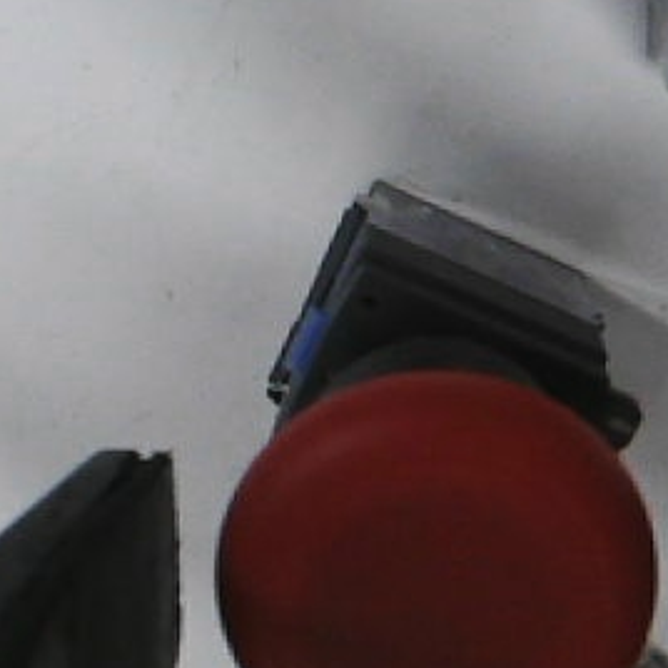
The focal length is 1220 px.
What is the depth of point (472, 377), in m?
0.104
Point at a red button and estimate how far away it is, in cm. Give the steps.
Position in the image: (437, 557)
Endpoints: (220, 574), (654, 574)
Span in pixels = 654 - 220 = 434 px
Physical span ≈ 3.7 cm
Distance from the camera = focal length × physical span / span in pixels = 1220 × 3.7 / 434 = 10.4 cm
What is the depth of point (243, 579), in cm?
10.5
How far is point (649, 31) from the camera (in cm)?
16.7
